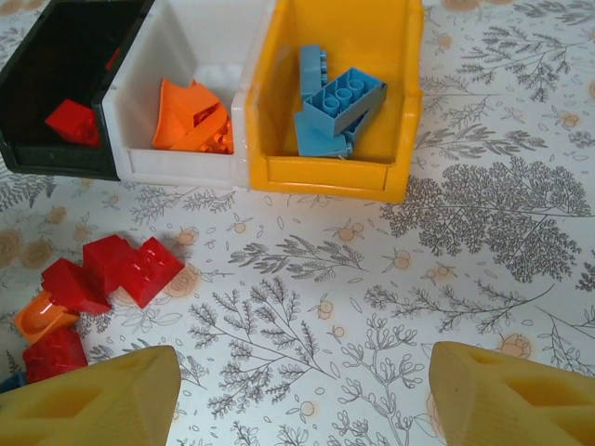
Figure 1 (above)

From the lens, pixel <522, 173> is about 12 inches away.
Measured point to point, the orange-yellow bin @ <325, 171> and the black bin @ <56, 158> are 10 inches apart.
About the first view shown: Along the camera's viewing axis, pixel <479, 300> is 10 inches out.
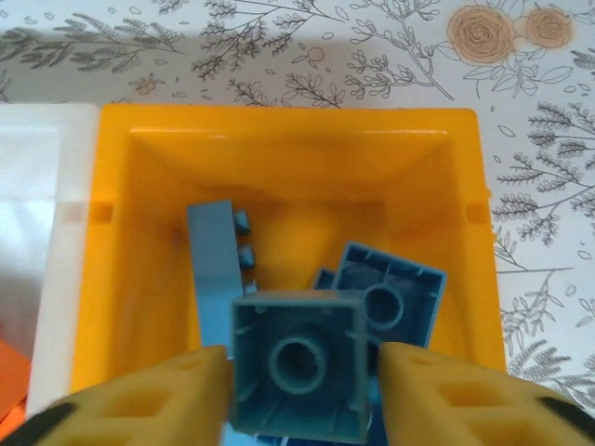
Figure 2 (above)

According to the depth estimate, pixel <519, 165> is 8 inches from the camera.
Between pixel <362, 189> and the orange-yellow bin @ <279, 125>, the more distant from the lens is pixel <362, 189>.
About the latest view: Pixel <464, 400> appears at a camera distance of 3 inches.
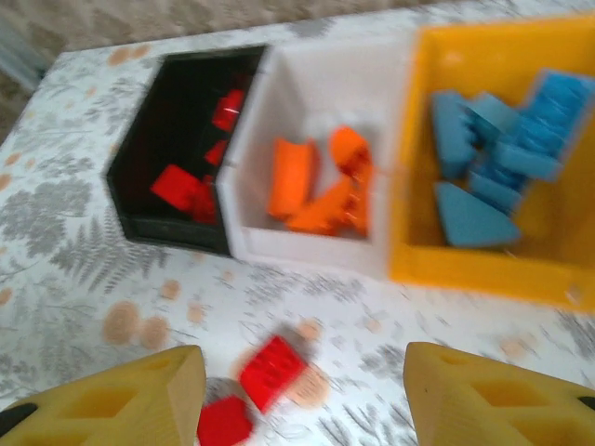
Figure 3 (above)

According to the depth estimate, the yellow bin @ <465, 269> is 9 inches from the camera.
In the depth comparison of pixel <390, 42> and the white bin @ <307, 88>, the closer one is pixel <390, 42>.
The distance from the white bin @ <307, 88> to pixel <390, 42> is 3 inches.
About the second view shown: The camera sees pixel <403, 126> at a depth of 5 inches.
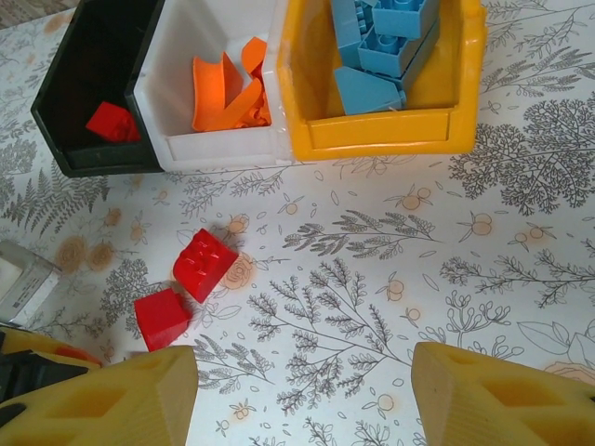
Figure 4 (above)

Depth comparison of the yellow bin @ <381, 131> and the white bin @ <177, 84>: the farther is the white bin.
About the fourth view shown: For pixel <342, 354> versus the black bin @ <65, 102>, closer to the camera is pixel <342, 354>.
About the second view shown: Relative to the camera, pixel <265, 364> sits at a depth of 4 inches.
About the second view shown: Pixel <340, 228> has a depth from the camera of 7 inches.
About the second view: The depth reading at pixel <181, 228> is 6 inches.
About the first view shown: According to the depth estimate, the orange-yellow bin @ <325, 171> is 11 inches from the camera.
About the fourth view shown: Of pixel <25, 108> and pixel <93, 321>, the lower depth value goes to pixel <93, 321>.
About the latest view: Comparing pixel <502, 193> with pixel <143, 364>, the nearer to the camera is pixel <143, 364>.
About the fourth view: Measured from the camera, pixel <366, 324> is 9 inches away.
